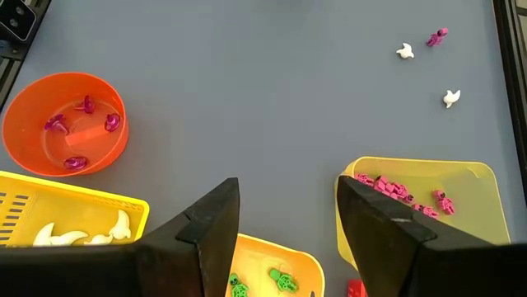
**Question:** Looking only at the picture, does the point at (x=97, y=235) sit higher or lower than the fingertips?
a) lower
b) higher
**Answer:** a

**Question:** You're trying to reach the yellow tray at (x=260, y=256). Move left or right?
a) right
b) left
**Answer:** b

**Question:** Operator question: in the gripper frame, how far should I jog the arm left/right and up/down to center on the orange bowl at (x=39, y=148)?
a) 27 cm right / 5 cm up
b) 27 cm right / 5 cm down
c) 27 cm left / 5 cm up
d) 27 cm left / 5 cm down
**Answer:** d

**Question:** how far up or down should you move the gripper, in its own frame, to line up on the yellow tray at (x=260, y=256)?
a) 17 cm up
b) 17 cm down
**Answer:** b

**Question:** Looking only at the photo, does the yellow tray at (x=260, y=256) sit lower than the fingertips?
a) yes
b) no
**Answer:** a

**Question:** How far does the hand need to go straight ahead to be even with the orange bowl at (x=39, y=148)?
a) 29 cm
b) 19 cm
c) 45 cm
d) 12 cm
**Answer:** b

